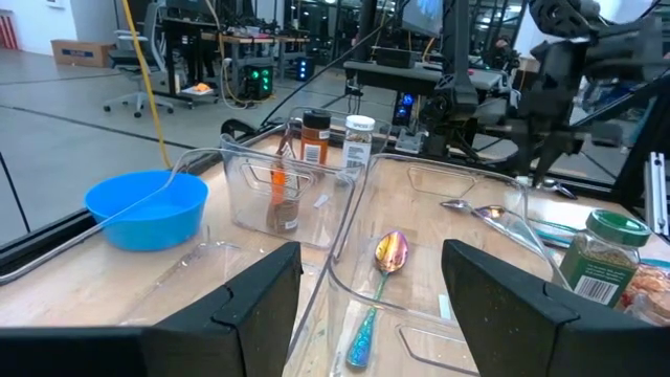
Question: Does pointing the jaws straight at the iridescent spoon near (391, 251) require an upward or a downward shift in the gripper camera image?
Answer: down

Question: How far past the fingertips, in the pointing direction, is the iridescent spoon near (391, 251) (centimeters)? Number only.
Answer: 25.0

Question: Left/right offset of the iridescent spoon near (391, 251) with respect to the end effector (centimeters)?
Answer: 5.0 to the right

